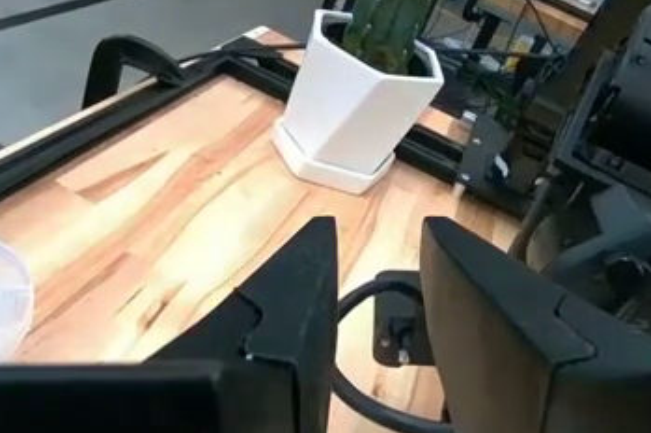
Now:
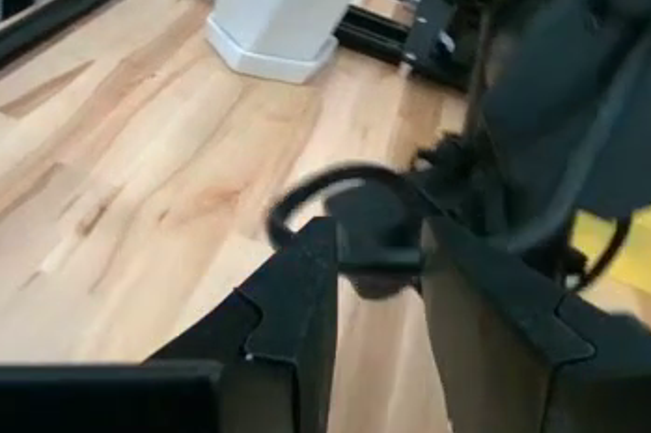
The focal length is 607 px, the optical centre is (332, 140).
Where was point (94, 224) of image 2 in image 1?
[155, 318]
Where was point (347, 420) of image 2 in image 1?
out of view
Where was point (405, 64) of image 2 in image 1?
[459, 184]
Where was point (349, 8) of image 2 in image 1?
[411, 127]
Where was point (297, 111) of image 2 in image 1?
[354, 221]
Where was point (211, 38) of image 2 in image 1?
[277, 141]
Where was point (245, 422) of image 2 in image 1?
on the gripper
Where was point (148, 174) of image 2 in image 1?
[209, 272]
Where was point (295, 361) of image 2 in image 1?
on the gripper
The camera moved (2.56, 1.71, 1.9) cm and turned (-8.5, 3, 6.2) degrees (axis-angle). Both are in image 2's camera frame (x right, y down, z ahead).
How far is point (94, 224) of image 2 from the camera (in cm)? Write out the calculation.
Same point in image 1: (155, 318)
Lens distortion: small
Without the rotation = (155, 318) rotated by (8.5, -3, -6.2) degrees = (142, 245)
Parallax in x = 142 − 94 = 48 px
Pixels from centre = 142 − 332 = -190 px
Depth = (focal length × move right − pixels from centre × move ahead) / parallax = (607 × 2.56 − (-190) × 1.9) / 48 = (1553.92 − (-361)) / 48 = 1914.92 / 48 = 39.9 cm
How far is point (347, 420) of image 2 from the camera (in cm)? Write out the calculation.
Same point in image 1: out of view, so can't triangulate
Depth by eye ≈ 33.2 cm
